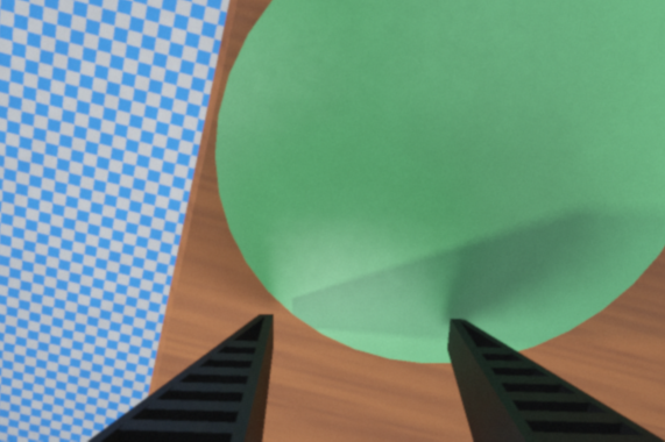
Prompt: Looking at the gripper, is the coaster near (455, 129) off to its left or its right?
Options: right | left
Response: right

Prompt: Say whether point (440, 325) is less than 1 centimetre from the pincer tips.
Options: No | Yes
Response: No

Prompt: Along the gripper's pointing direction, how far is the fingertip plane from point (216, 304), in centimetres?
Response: 1.0 centimetres

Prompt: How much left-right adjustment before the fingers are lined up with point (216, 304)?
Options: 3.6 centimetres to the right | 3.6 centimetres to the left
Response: 3.6 centimetres to the left

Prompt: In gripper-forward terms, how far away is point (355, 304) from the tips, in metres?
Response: 0.006 metres

